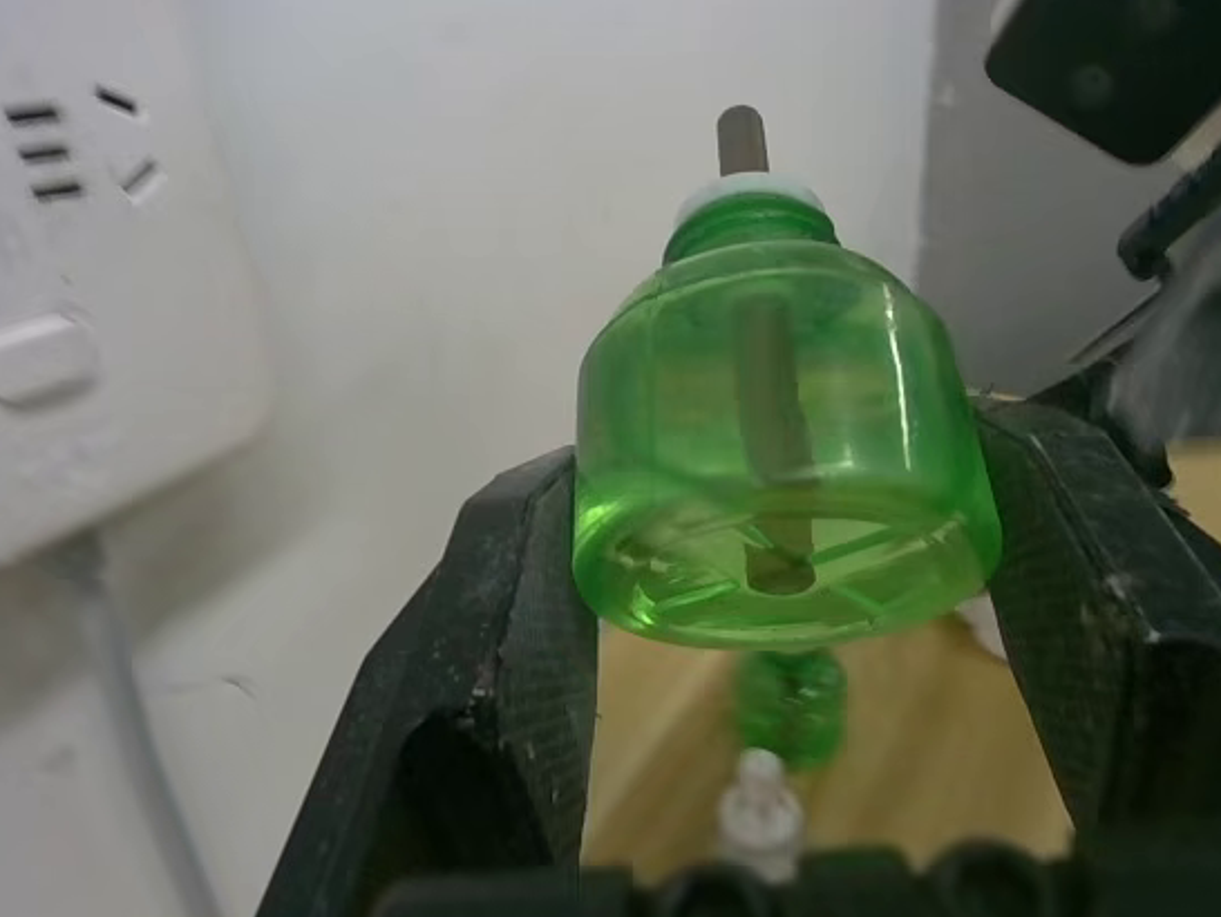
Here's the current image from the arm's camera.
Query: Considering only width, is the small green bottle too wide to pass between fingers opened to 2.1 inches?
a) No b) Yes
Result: a
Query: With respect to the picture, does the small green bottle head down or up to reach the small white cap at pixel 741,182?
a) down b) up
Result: b
